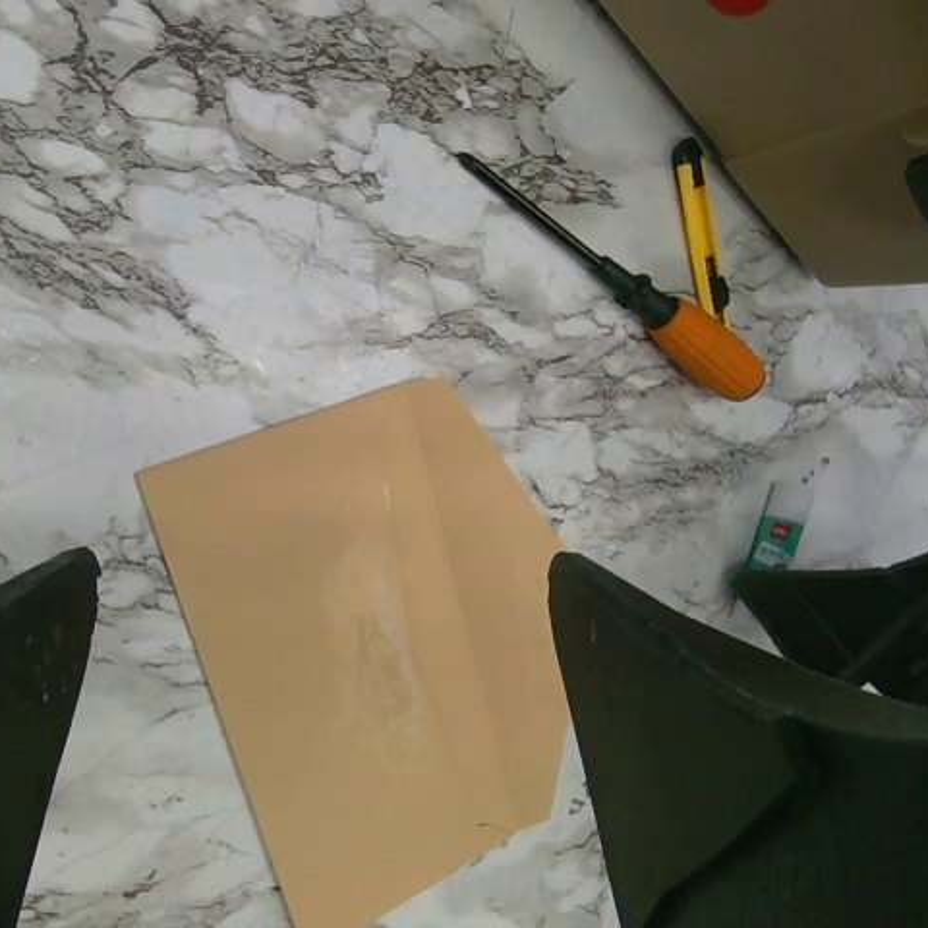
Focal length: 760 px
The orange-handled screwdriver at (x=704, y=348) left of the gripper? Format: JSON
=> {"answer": false}
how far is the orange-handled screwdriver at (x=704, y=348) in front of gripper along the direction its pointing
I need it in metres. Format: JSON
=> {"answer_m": 0.188}
